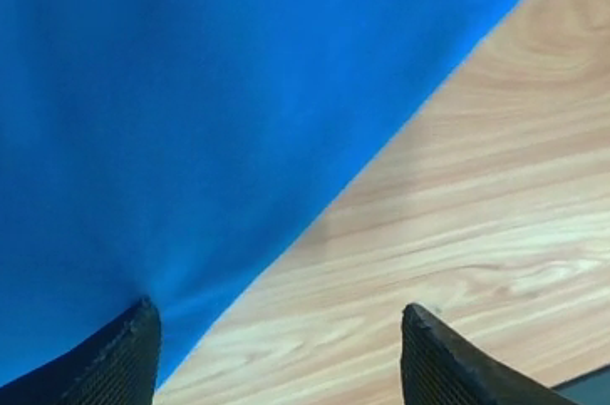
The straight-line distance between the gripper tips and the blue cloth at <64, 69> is 72mm.
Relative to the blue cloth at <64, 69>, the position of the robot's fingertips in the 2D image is lower.
